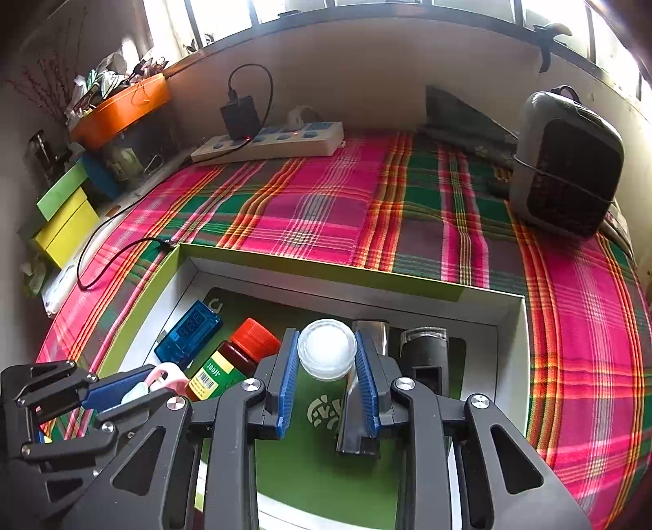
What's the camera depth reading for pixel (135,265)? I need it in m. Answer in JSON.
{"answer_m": 0.233}

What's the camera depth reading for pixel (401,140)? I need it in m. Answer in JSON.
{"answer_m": 0.315}

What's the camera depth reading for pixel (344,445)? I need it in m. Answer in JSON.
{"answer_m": 0.101}

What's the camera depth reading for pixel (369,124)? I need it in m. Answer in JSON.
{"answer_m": 0.350}

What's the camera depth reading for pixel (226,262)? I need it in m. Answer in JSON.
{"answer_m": 0.174}

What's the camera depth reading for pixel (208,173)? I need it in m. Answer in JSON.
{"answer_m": 0.348}

